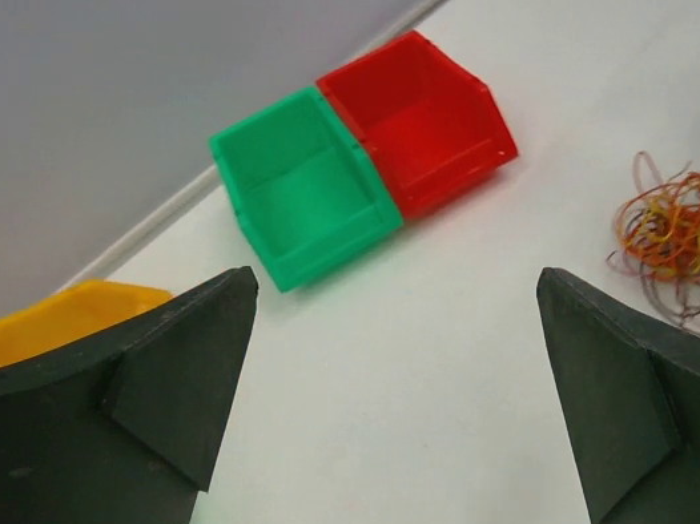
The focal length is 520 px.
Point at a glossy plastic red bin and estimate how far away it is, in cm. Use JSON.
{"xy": [429, 125], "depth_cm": 55.2}
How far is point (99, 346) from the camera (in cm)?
8.9
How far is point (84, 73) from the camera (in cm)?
49.0
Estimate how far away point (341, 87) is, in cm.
53.4
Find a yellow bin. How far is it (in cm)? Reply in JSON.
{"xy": [91, 306], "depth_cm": 43.8}
